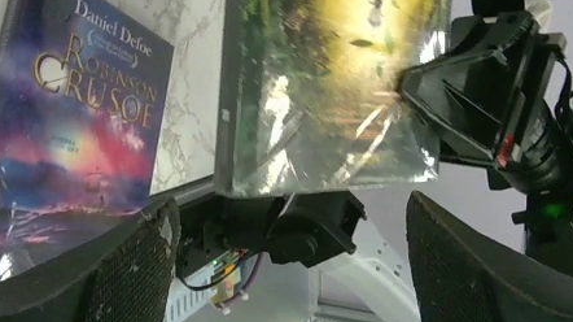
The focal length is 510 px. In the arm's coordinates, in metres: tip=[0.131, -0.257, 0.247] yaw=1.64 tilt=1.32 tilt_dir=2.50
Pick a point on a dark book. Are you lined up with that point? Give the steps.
Dark book: at (61, 162)
Going straight down, the gripper lands: left of the image
Gap right in the image: about 0.119 m
Gap up in the image: about -0.006 m
Image right, in the arm's axes = (cos(yaw), sin(yaw)) = (cos(1.64), sin(1.64)) = (-0.069, 0.998)
Image up, in the arm's axes = (-sin(yaw), cos(yaw)) = (-0.998, -0.069)
Move = gap right * image right + gap up * image up = 0.119 * (-0.069, 0.998) + (-0.006) * (-0.998, -0.069) = (-0.002, 0.119) m
Goal = tip + move = (0.131, -0.257) + (-0.002, 0.119) = (0.129, -0.138) m
Distance to move = sqrt((-0.002)^2 + 0.119^2) = 0.119 m
Lined up (within 0.02 m)? 0.119 >= 0.02, so no
